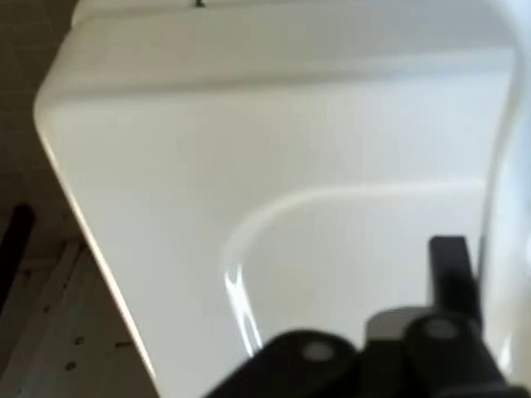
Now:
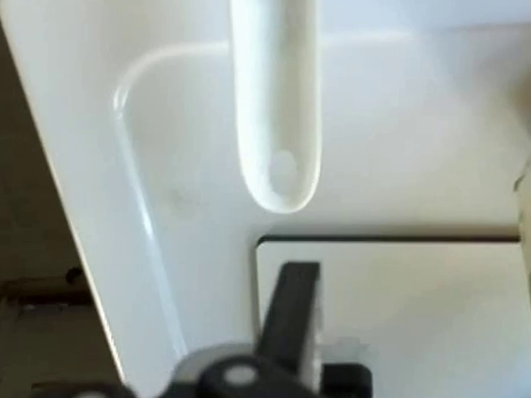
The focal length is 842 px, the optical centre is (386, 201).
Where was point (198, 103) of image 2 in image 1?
[359, 261]
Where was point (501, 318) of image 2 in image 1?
out of view
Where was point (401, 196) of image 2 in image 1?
out of view
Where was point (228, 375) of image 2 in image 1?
on the gripper
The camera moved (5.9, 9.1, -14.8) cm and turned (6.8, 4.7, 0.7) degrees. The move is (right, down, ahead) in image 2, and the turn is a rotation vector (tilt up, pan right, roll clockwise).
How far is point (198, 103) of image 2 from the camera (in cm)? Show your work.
Same point in image 1: (359, 261)
Lens distortion: small
With the camera's turn undone = (359, 261) rotated by (-6.8, -4.7, -0.7) degrees = (290, 364)
Disparity in y = 364 - 103 = 261 px
Pixels from centre = 364 - 201 = 163 px
Depth = (focal length * move down - pixels from centre * move ahead) / disparity = (842 * 9.1 - 163 * (-14.8)) / 261 = (7662.2 - (-2412.4)) / 261 = 10074.6 / 261 = 38.6 cm
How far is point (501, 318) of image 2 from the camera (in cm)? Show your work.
Same point in image 1: out of view, so can't triangulate
Depth ≈ 46.7 cm
